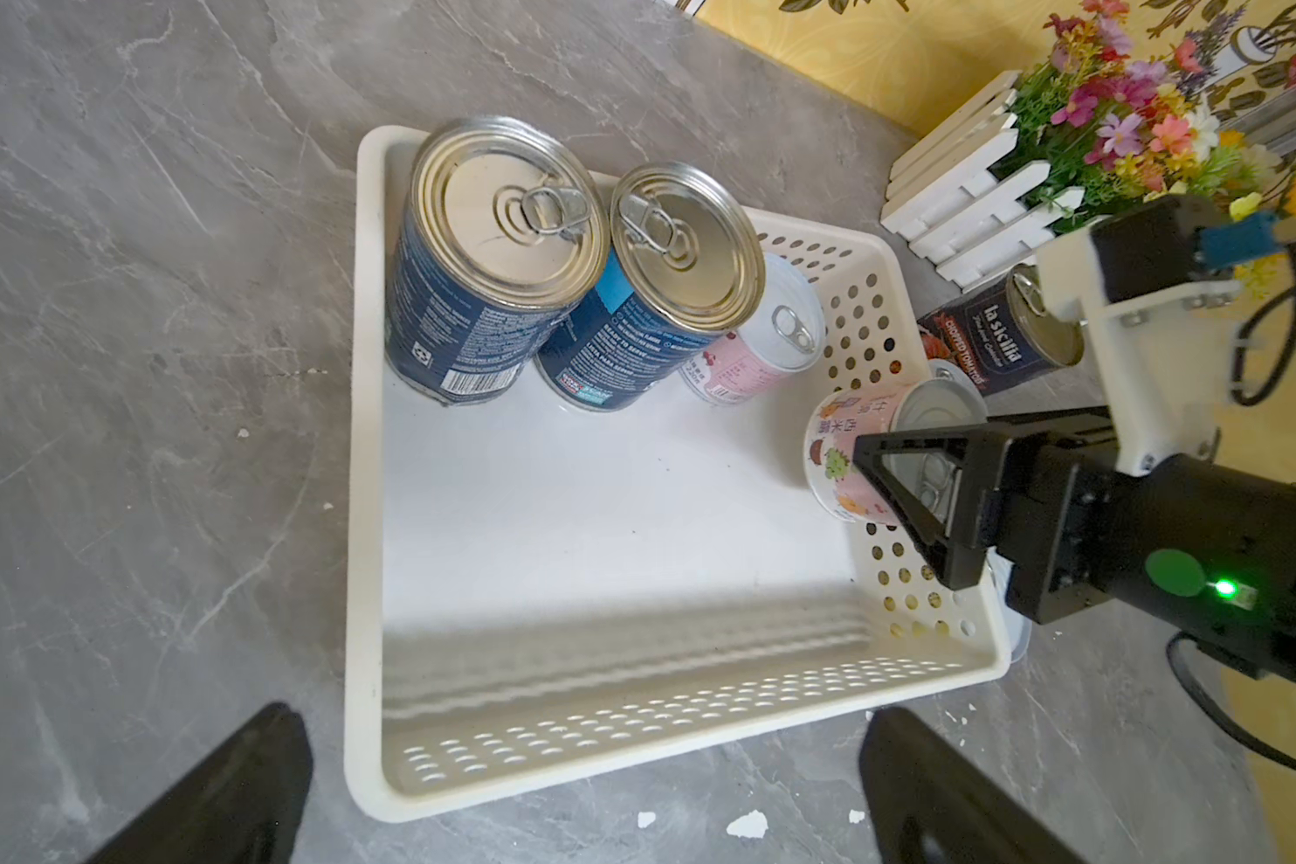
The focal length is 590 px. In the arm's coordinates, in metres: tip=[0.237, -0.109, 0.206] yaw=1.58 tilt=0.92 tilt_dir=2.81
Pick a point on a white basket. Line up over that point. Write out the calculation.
White basket: at (640, 715)
Spot straight below the gripper: (397, 686)
Offset right in the image ~ 0.102 m
Offset up in the image ~ -0.011 m
Image right, in the arm's axes = (cos(yaw), sin(yaw)) = (cos(1.58), sin(1.58)) = (-0.009, 1.000)
Image up, in the arm's axes = (-sin(yaw), cos(yaw)) = (-1.000, -0.009)
Move = offset right * image right + offset up * image up = 0.102 * (-0.009, 1.000) + (-0.011) * (-1.000, -0.009) = (0.010, 0.102) m
Goal = tip + move = (0.237, -0.109) + (0.010, 0.102) = (0.247, -0.007) m
Length of the move = sqrt(0.010**2 + 0.102**2) = 0.102 m
Lined up before the move (within 0.02 m)? 0.102 >= 0.02, so no
